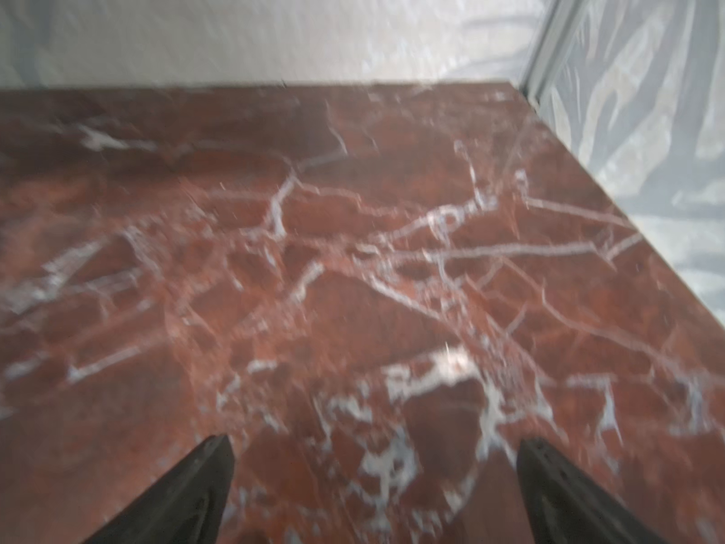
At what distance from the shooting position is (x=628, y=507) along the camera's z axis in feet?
0.424

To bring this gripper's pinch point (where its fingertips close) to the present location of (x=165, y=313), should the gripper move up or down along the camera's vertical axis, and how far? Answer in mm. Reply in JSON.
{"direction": "up", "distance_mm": 28}

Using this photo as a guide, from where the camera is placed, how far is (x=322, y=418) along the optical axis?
0.150m

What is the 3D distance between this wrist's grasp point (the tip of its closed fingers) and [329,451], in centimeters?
5.6

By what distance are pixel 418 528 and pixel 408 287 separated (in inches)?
4.50

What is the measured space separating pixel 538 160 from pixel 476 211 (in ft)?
0.330

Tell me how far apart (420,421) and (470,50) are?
0.422 meters

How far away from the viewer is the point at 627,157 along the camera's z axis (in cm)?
30.8

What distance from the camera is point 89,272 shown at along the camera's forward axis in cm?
19.8

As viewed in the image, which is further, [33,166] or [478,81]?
[478,81]

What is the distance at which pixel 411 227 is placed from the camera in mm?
227

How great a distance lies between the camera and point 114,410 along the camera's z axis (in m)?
0.151

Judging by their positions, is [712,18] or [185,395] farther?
[712,18]

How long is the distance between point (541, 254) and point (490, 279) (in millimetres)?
48

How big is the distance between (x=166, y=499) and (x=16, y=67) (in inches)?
20.11

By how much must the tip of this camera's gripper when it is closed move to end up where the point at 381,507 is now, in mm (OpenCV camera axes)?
(5, 42, 34)

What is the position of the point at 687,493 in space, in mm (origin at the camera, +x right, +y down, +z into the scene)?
(147, 93, 132)

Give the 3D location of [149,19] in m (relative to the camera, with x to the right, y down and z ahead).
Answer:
(-0.226, -0.250, 0.334)

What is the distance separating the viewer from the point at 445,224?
230mm

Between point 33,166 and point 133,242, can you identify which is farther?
point 33,166

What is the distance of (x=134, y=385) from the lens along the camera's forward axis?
158mm

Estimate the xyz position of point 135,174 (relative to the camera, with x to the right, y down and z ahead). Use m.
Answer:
(-0.185, -0.074, 0.256)

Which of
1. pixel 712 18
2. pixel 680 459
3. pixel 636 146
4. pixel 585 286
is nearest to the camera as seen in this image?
pixel 680 459

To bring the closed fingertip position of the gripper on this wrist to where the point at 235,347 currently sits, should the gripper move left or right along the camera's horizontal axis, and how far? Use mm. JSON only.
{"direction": "left", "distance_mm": 74}

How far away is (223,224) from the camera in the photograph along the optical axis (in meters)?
0.225

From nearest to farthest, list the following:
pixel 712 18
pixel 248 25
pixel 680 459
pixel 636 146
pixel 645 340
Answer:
pixel 680 459 → pixel 645 340 → pixel 712 18 → pixel 636 146 → pixel 248 25

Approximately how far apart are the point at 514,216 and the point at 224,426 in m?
0.233
